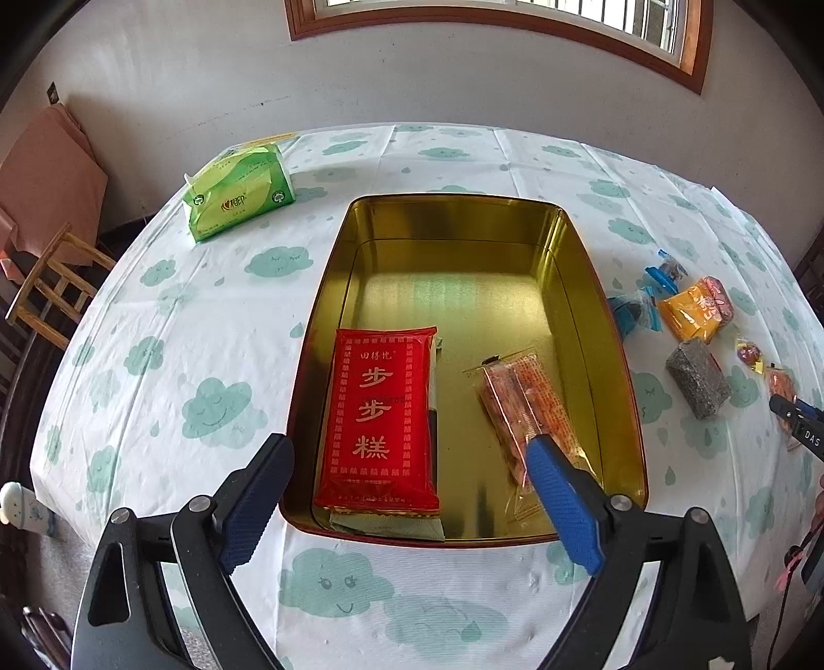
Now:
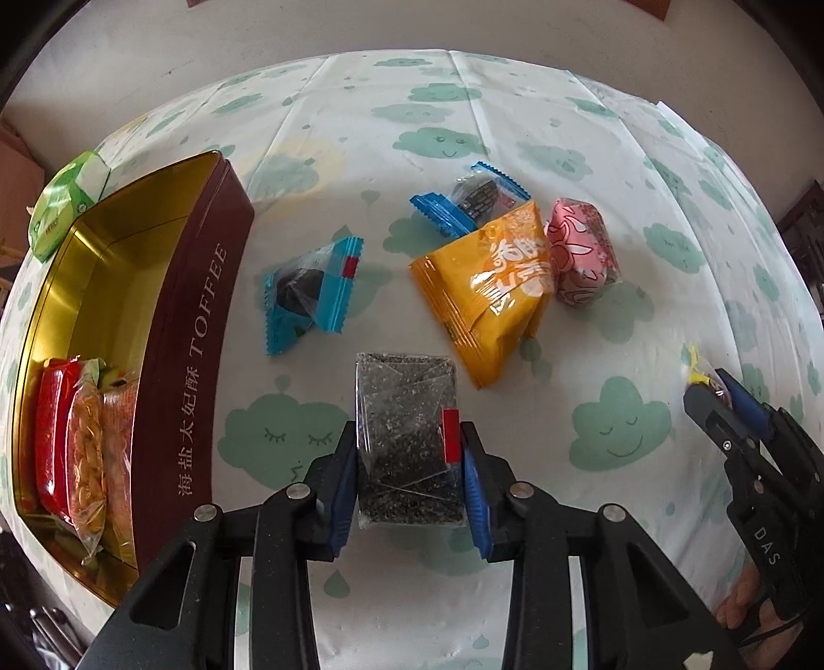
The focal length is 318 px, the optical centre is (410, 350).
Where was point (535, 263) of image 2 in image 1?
[714, 306]
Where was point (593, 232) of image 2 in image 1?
[722, 293]
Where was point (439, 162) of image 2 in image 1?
[637, 245]
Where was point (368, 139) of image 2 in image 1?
[591, 219]
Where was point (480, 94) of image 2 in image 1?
[627, 192]
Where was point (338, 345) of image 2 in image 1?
[641, 343]
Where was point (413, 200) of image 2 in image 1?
[647, 270]
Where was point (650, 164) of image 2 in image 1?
[721, 247]
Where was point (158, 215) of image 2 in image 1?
[461, 231]
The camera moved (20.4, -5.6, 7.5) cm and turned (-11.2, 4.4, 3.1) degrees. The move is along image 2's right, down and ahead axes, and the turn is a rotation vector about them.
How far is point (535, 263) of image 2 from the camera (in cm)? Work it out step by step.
In image 1: (714, 306)
Lens distortion: too large to triangulate
Depth ≈ 11.4 cm
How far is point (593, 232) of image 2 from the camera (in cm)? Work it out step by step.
In image 1: (722, 293)
Lens distortion: too large to triangulate
Depth ≈ 12.8 cm
